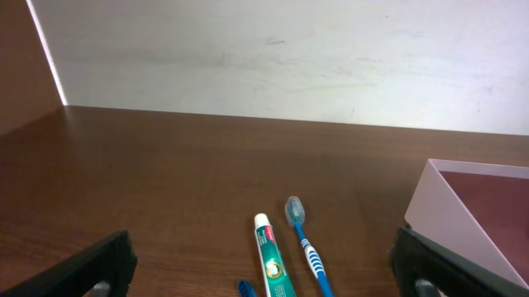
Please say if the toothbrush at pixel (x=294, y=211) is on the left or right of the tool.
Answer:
right
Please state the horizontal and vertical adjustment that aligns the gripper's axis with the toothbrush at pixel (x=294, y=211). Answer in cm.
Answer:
right: 3.7, then down: 14.1
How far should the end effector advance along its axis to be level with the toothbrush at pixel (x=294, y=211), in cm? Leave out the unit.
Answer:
19.1
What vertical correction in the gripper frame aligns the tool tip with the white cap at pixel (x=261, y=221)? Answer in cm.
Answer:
down: 13.9
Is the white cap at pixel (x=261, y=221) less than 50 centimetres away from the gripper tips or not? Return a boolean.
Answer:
true
